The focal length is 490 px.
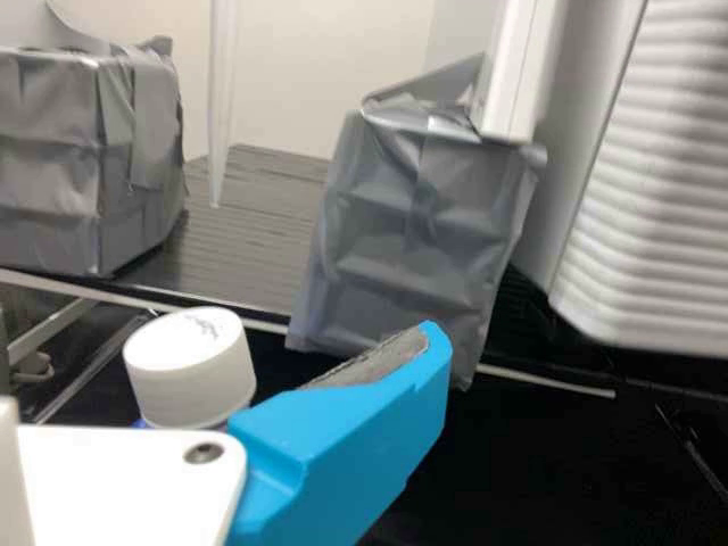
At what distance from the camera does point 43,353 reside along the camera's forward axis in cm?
43.9

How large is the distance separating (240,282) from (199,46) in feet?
1.650

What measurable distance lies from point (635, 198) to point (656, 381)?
0.429ft

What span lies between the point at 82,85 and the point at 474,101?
18.4cm

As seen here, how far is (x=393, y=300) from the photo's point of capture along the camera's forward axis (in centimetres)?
23.3

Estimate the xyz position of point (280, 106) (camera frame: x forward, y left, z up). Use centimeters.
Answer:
(70.4, 11.7, 23.7)

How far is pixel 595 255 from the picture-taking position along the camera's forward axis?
0.207 metres

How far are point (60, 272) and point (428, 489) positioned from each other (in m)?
0.284

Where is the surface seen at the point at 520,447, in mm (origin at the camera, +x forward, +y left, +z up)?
(432, -135, -150)

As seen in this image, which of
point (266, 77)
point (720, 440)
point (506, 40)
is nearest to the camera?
point (506, 40)

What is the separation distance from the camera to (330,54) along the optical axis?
669mm

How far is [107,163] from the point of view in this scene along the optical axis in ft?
0.831

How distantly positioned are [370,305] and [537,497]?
0.838ft

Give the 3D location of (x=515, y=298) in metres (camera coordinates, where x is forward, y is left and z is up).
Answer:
(0.298, -0.091, -0.015)

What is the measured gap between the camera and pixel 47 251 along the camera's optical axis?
26.6 centimetres

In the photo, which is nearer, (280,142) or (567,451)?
(567,451)

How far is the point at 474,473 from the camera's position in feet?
1.299

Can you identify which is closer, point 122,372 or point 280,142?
point 122,372

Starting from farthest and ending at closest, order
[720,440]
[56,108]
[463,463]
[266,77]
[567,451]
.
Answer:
[266,77] → [720,440] → [567,451] → [463,463] → [56,108]

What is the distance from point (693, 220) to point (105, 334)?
1.600ft

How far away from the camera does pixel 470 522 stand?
354 millimetres

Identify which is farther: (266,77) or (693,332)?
(266,77)

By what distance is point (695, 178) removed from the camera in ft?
0.599
